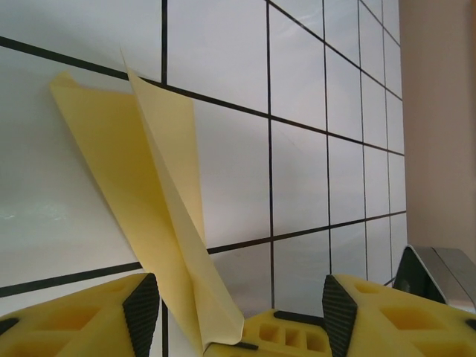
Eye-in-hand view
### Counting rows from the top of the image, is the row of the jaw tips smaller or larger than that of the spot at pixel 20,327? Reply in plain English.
The row number is smaller for the jaw tips.

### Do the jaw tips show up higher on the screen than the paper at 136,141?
No.

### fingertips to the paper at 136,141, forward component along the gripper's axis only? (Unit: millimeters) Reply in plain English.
The paper at 136,141 lies ahead of the gripper tips, along the gripper axis, by 80 mm.

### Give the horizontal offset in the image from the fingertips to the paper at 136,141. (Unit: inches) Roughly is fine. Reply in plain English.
Measured sideways from the fingers, the position of the paper at 136,141 is 2 in left.

